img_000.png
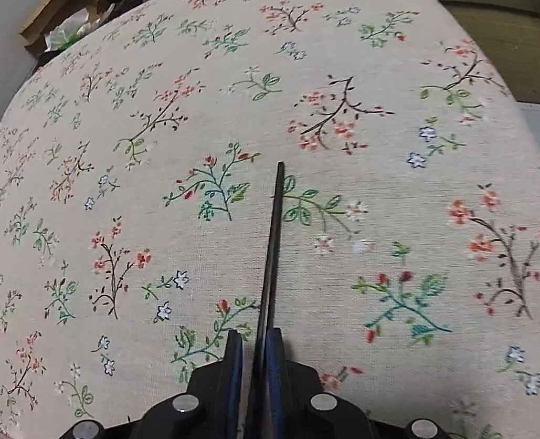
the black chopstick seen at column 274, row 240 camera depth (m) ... 0.144
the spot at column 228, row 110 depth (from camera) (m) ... 0.188
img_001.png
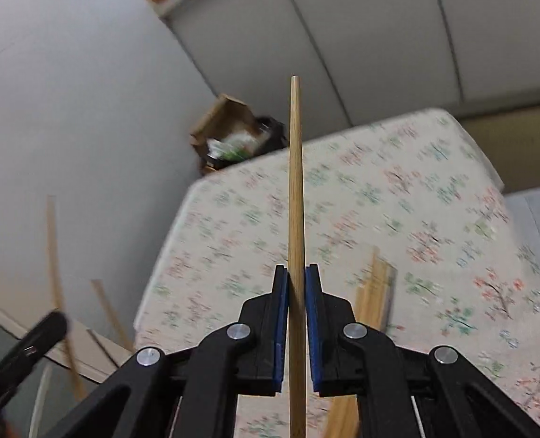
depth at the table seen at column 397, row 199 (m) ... 0.366
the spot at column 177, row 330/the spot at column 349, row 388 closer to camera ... spot at column 349, row 388
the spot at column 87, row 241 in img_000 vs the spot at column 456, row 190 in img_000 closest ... spot at column 456, row 190 in img_000
